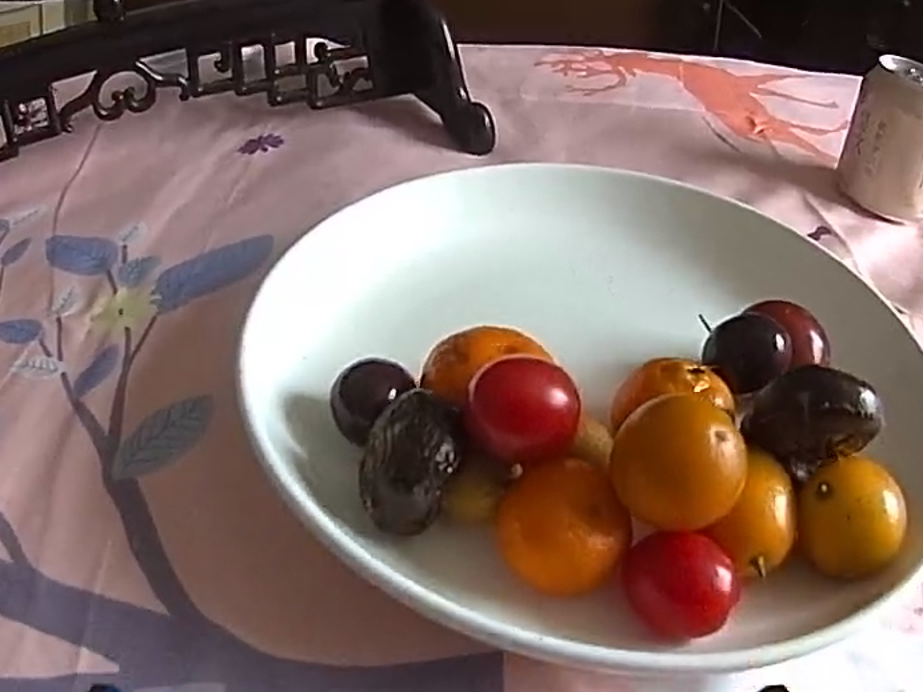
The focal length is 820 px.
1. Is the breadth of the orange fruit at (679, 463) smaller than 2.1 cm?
No
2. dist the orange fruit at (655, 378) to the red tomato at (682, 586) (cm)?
Approximately 7.3 cm
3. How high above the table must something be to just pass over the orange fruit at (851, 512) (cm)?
Approximately 4.6 cm
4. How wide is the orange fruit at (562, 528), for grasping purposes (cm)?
Approximately 3.4 cm
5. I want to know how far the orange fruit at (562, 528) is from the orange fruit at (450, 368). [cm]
Approximately 6.5 cm
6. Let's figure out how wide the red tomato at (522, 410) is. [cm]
Approximately 3.2 cm
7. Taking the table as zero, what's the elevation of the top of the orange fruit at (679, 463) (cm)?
Approximately 6.5 cm
